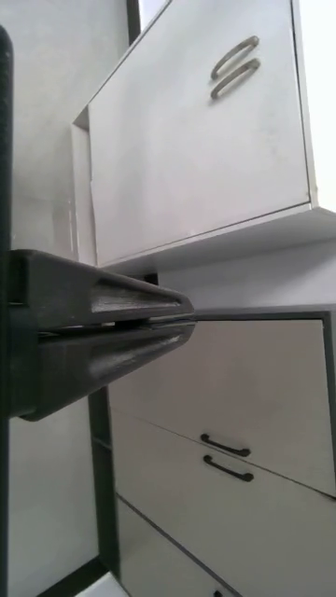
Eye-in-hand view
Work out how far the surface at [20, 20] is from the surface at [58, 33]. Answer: 12.2 cm.
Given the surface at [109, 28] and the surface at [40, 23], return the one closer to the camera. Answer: The surface at [40, 23].
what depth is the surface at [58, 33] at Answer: 103.2 cm.
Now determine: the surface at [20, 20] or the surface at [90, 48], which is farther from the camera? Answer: The surface at [90, 48].
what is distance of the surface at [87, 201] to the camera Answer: 106.2 cm.
